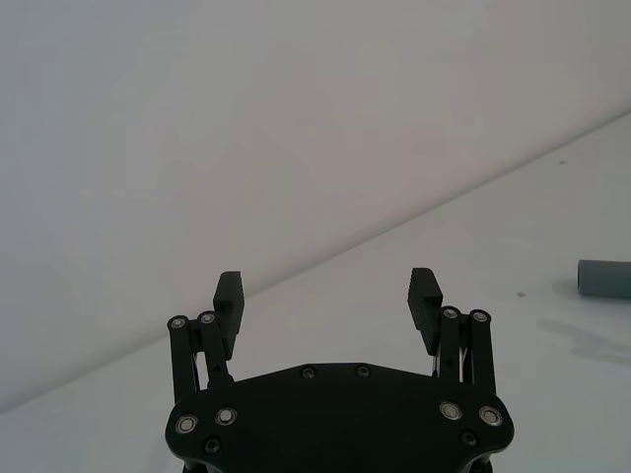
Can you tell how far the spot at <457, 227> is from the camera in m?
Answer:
0.434
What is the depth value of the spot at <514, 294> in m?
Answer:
0.330
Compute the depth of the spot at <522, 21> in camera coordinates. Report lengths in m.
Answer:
0.462
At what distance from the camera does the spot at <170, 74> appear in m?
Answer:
0.325
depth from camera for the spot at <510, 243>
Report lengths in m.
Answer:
0.393
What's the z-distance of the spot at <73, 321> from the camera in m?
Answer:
0.358
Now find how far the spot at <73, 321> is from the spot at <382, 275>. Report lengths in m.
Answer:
0.294
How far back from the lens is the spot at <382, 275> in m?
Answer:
0.380
